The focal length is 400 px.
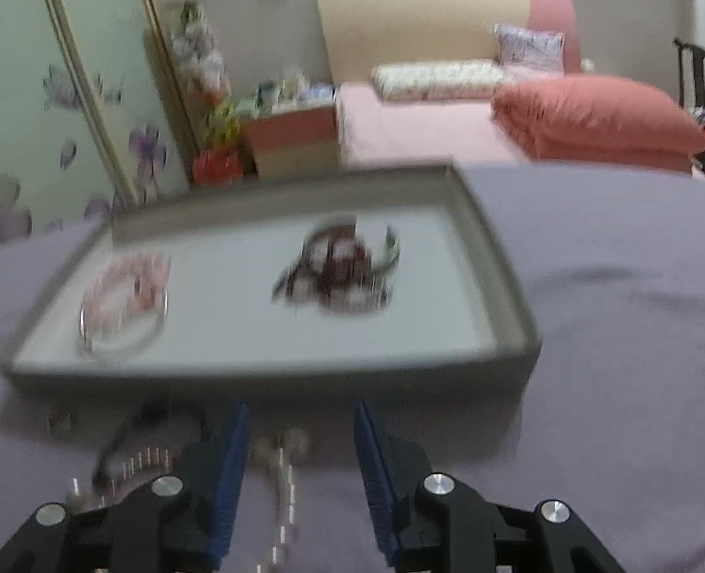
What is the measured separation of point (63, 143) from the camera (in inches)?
40.80

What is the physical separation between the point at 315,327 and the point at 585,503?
16.9cm

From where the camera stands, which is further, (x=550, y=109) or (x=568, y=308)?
(x=550, y=109)

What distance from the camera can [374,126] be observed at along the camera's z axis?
1.395 metres

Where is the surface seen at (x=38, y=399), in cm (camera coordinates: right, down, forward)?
(-20.6, 7.2, 19.3)

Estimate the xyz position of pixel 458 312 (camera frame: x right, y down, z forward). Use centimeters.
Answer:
(6.1, 1.4, 22.0)

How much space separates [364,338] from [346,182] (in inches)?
6.18

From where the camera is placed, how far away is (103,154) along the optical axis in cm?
128.0

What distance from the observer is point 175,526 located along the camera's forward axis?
0.189ft

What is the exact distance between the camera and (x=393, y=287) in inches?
9.56

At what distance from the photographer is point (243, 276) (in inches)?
10.57

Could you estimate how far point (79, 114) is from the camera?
1113mm

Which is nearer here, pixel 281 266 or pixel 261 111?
pixel 281 266

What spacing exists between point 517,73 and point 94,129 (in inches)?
75.03

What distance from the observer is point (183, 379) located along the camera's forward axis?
164 mm

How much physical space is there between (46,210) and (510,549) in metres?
1.375

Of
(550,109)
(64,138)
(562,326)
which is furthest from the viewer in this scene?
(64,138)

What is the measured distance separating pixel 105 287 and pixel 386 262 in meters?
0.221

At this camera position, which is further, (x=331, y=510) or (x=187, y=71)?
(x=187, y=71)

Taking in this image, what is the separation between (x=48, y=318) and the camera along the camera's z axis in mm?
240

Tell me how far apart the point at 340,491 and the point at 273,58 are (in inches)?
86.74

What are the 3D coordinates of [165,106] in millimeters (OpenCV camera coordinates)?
(-956, -986, 1784)

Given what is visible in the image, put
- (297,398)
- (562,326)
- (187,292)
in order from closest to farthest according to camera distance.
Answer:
(297,398), (562,326), (187,292)
